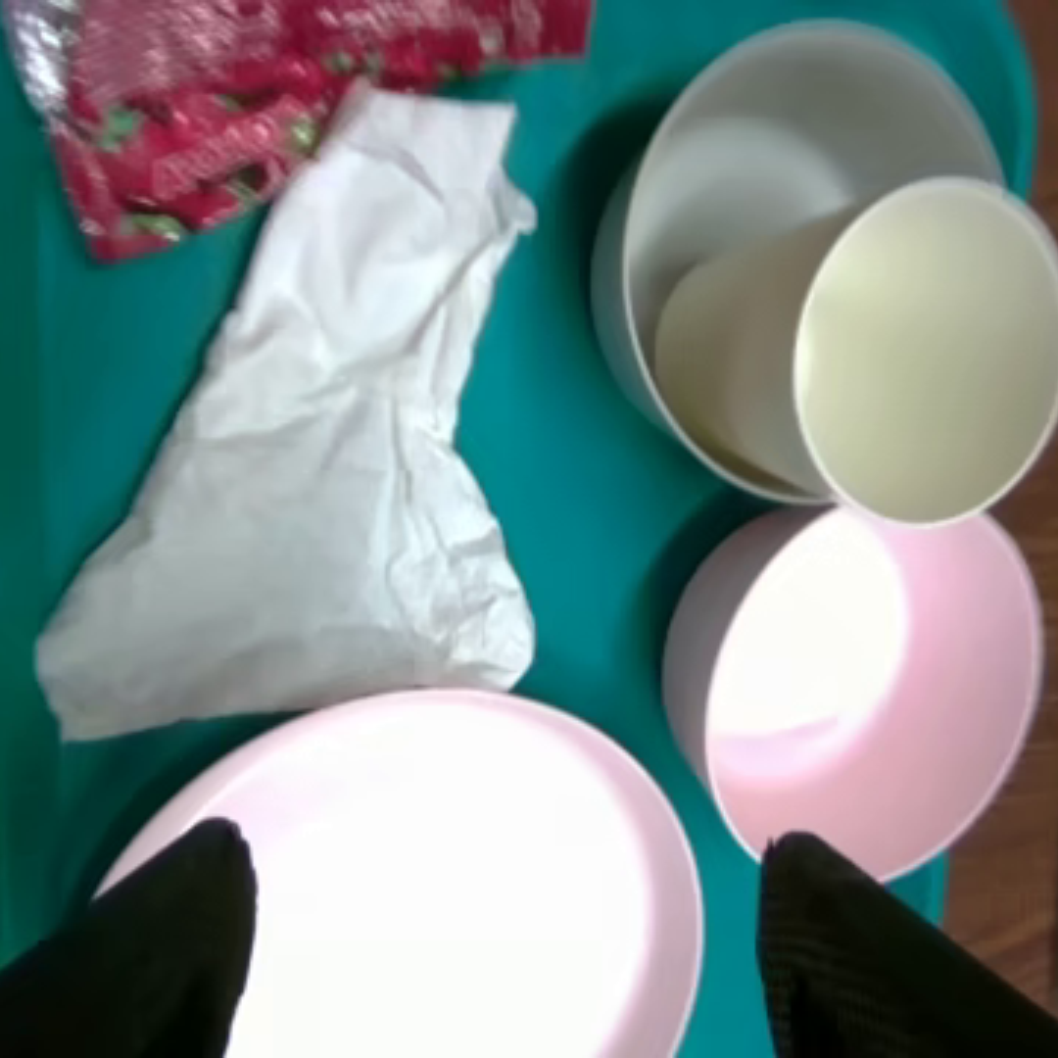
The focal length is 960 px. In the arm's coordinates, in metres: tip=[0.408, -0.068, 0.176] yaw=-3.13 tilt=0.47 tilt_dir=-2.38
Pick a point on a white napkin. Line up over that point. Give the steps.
White napkin: at (295, 586)
Where the gripper would land: (288, 575)
Offset right in the image ≈ 0.001 m
Offset up in the image ≈ -0.004 m
Image right, in the arm's axes = (cos(yaw), sin(yaw)) = (cos(-3.13), sin(-3.13)) = (-1.000, -0.012)
Image up, in the arm's axes = (-sin(yaw), cos(yaw)) = (0.012, -1.000)
Move = offset right × image right + offset up × image up = 0.001 × (-1.000, -0.012) + (-0.004) × (0.012, -1.000) = (-0.001, 0.004) m
Target = tip + move = (0.408, -0.068) + (-0.001, 0.004) = (0.407, -0.064) m
Distance to move = √((-0.001)² + 0.004²) = 0.004 m
Lined up already (within 0.02 m)? 0.004 < 0.02, so yes
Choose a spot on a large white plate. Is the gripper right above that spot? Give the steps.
Large white plate: at (480, 927)
Where the gripper would land: (288, 575)
Offset right in the image ≈ 0.056 m
Offset up in the image ≈ -0.116 m
Image right, in the arm's axes = (cos(yaw), sin(yaw)) = (cos(-3.13), sin(-3.13)) = (-1.000, -0.012)
Image up, in the arm's axes = (-sin(yaw), cos(yaw)) = (0.012, -1.000)
Move = offset right × image right + offset up × image up = 0.056 × (-1.000, -0.012) + (-0.116) × (0.012, -1.000) = (-0.057, 0.115) m
Target = tip + move = (0.408, -0.068) + (-0.057, 0.115) = (0.351, 0.047) m
Distance to move = √((-0.057)² + 0.115²) = 0.128 m
Lined up (within 0.02 m)? 0.128 ≥ 0.02, so no
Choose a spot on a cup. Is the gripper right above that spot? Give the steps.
Cup: at (871, 336)
Where the gripper would land: (288, 575)
Offset right in the image ≈ 0.117 m
Offset up in the image ≈ 0.060 m
Image right, in the arm's axes = (cos(yaw), sin(yaw)) = (cos(-3.13), sin(-3.13)) = (-1.000, -0.012)
Image up, in the arm's axes = (-sin(yaw), cos(yaw)) = (0.012, -1.000)
Move = offset right × image right + offset up × image up = 0.117 × (-1.000, -0.012) + 0.060 × (0.012, -1.000) = (-0.116, -0.061) m
Target = tip + move = (0.408, -0.068) + (-0.116, -0.061) = (0.292, -0.129) m
Distance to move = √((-0.116)² + (-0.061)²) = 0.131 m
Lined up (within 0.02 m)? 0.131 ≥ 0.02, so no
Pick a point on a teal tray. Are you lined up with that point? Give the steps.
Teal tray: at (80, 333)
Where the gripper would land: (288, 575)
Offset right in the image ≈ -0.047 m
Offset up in the image ≈ 0.061 m
Image right, in the arm's axes = (cos(yaw), sin(yaw)) = (cos(-3.13), sin(-3.13)) = (-1.000, -0.012)
Image up, in the arm's axes = (-sin(yaw), cos(yaw)) = (0.012, -1.000)
Move = offset right × image right + offset up × image up = -0.047 × (-1.000, -0.012) + 0.061 × (0.012, -1.000) = (0.048, -0.060) m
Target = tip + move = (0.408, -0.068) + (0.048, -0.060) = (0.456, -0.128) m
Distance to move = √(0.048² + (-0.060)²) = 0.077 m
Lined up (within 0.02 m)? 0.077 ≥ 0.02, so no
